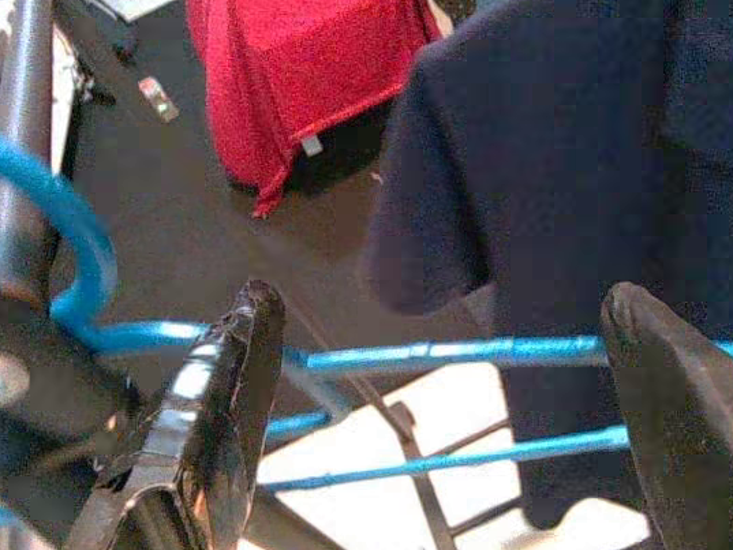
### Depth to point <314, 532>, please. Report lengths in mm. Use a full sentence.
The distance from the camera to point <314, 532> is 259 mm.

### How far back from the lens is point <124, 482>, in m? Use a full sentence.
In this image, the depth of point <124, 482> is roughly 0.065 m.

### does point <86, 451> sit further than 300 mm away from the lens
no

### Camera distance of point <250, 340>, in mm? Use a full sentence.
Looking through the camera, point <250, 340> is about 85 mm away.

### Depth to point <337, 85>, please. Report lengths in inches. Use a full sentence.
Along the camera's viewing axis, point <337, 85> is 43.9 in out.

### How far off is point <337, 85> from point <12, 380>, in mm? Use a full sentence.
Point <12, 380> and point <337, 85> sit about 1082 mm from each other.

